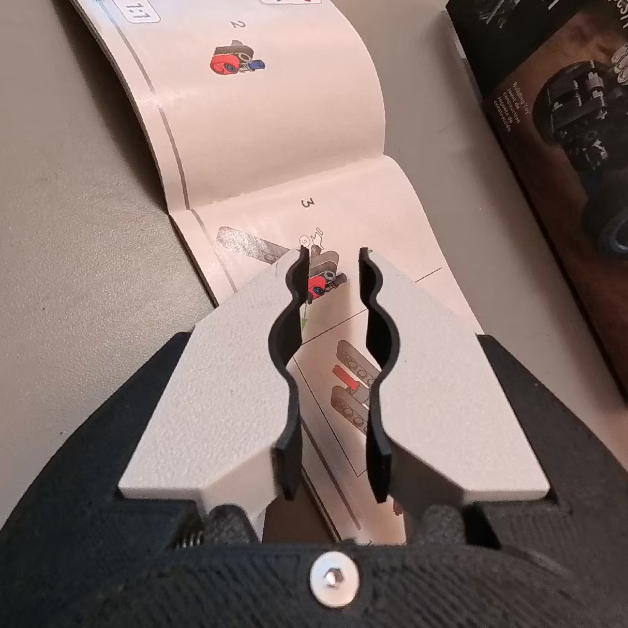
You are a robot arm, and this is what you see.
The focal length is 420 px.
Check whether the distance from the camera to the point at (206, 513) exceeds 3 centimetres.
yep
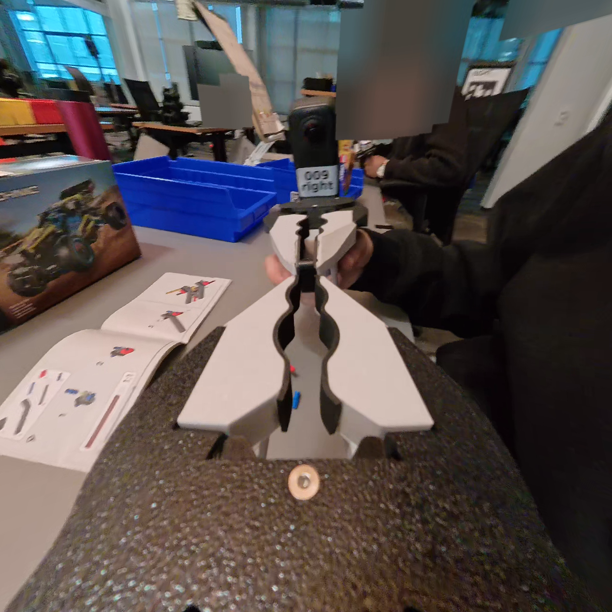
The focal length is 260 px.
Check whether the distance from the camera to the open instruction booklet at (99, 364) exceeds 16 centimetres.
yep
